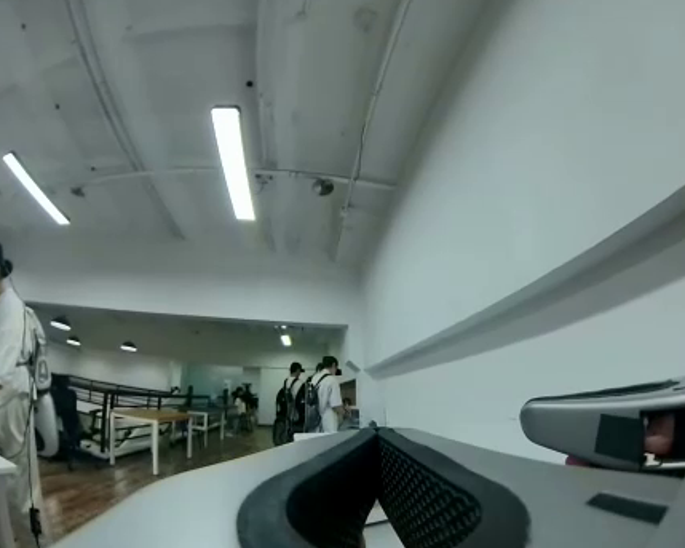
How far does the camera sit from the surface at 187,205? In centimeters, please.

300.7 centimeters.

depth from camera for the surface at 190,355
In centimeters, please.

It's roughly 487.3 centimeters from the lens.

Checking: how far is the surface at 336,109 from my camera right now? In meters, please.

Somewhere near 1.929 meters.

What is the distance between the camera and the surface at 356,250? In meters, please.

Close to 3.406 meters.

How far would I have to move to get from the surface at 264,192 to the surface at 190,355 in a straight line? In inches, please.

Just about 169.9 inches.

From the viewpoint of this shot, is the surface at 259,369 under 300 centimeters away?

No

